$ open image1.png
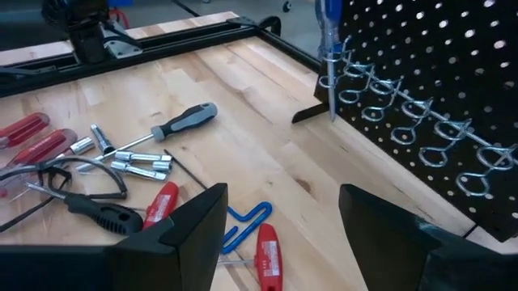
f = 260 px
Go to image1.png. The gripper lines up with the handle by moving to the left.
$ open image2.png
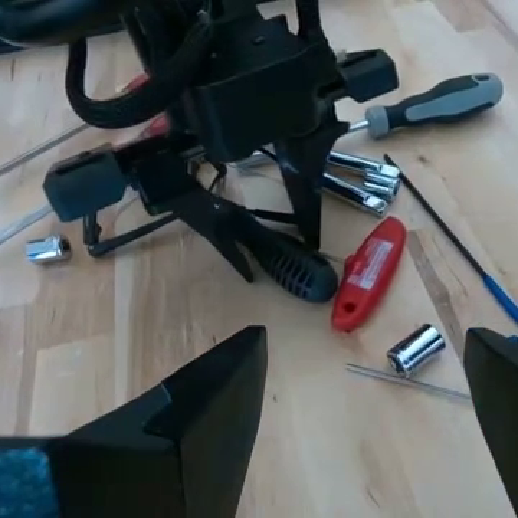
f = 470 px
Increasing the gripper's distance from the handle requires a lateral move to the left.
